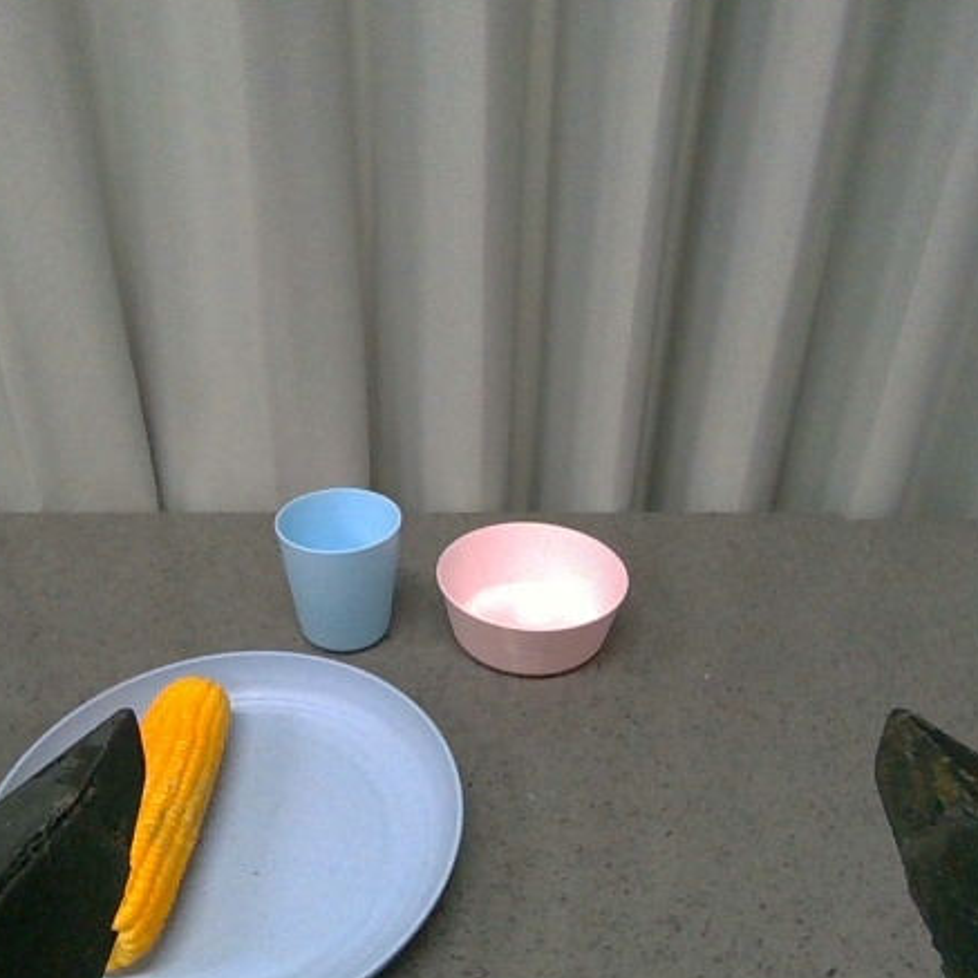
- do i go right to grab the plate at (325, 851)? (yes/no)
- no
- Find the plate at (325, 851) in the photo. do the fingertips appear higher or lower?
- higher
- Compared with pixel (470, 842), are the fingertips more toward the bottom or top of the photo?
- top
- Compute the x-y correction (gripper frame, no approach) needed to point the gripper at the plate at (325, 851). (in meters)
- 0.054 meters left, then 0.274 meters down
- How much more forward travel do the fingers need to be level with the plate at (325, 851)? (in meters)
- around 0.214 meters
